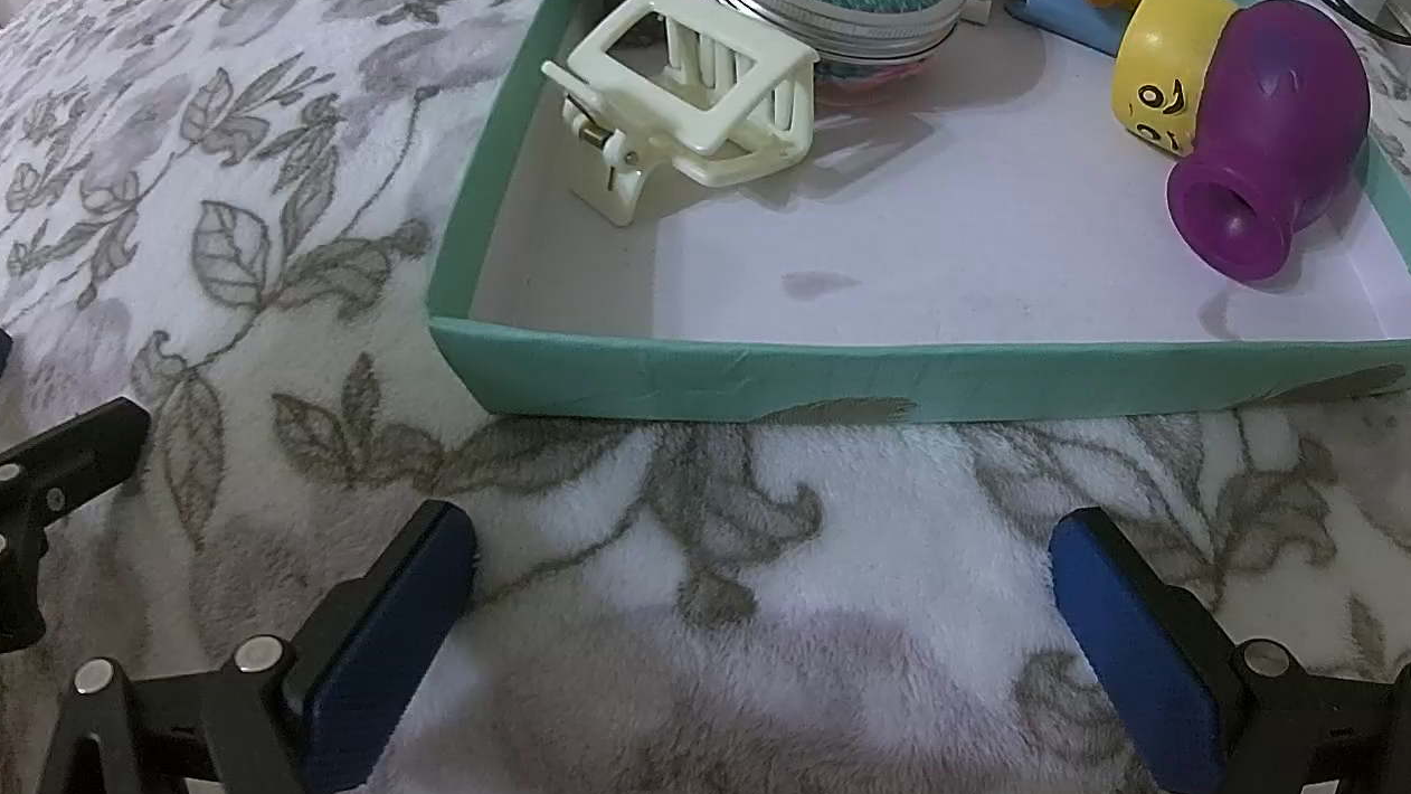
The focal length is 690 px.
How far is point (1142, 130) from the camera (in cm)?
15.4
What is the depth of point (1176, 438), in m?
0.118
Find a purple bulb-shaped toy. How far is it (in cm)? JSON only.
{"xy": [1287, 93], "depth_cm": 10.9}
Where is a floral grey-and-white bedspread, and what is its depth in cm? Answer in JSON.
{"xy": [765, 698], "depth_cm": 9.4}
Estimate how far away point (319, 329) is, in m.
0.134
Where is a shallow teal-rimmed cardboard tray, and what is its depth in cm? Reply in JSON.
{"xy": [517, 370], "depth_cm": 10.5}
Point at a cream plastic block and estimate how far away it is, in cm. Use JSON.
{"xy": [728, 113], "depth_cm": 13.0}
